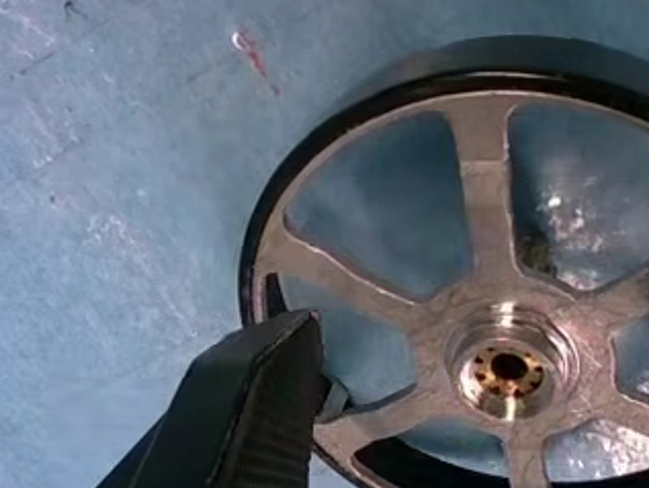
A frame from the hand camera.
Q1. Depth to the spot at 93,185, please.
A1. around 141 millimeters

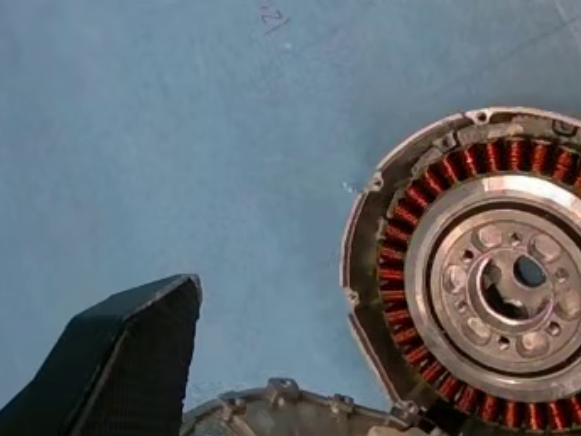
Q2. Depth to the spot at 44,176, please.
A2. around 328 millimeters

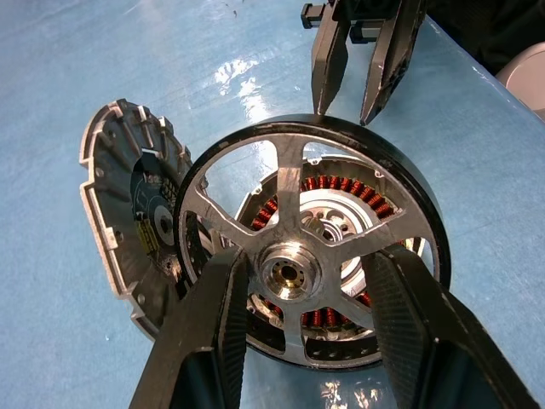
Q3. Depth to the spot at 83,299, please.
A3. around 220 millimeters

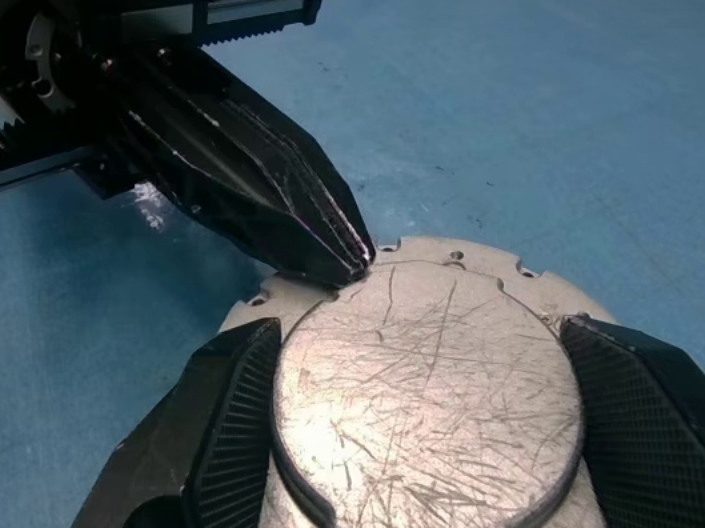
Q4. Depth to the spot at 243,0, please.
A4. around 135 millimeters

